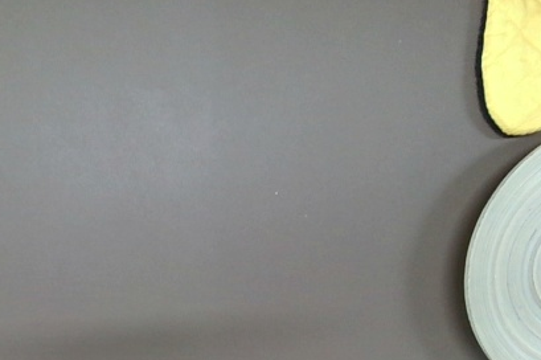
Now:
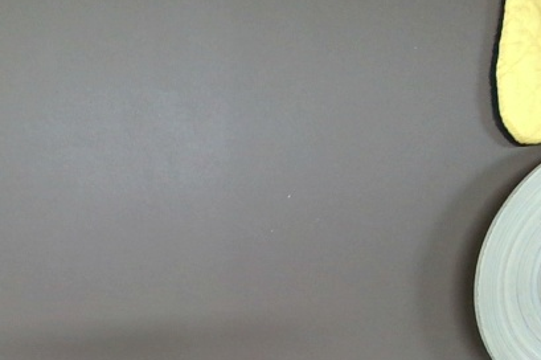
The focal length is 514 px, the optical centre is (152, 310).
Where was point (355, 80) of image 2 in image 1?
[340, 75]
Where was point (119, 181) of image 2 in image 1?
[106, 182]
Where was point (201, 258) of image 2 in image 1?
[190, 257]
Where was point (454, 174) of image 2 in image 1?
[442, 167]
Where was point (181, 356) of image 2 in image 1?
[172, 356]
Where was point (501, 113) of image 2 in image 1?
[488, 104]
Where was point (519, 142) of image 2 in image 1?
[506, 133]
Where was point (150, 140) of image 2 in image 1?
[135, 140]
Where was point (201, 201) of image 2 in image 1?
[188, 200]
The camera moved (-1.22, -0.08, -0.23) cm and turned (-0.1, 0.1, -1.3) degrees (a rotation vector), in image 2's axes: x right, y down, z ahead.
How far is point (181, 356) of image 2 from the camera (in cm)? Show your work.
Same point in image 1: (172, 356)
Lens distortion: small
Corrected for the turn = (172, 356) rotated by (0.1, -0.1, 1.3) degrees = (170, 356)
Shift in x = 170 - 181 = -11 px
Pixels from centre = 170 - 152 = 18 px
Depth = (focal length * move right - pixels from centre * move ahead) / shift = (514 * (-1.22) - 18 * (-0.23)) / (-11) = (-627.08 - (-4.14)) / (-11) = -622.94 / (-11) = 56.6 cm
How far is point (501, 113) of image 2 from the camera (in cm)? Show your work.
Same point in image 1: (488, 104)
Lens distortion: small
Corrected for the turn = (488, 104) rotated by (0.1, -0.1, 1.3) degrees = (492, 111)
Shift in x = 492 - 501 = -9 px, too small to triangulate
Estimated depth ~ 51.2 cm
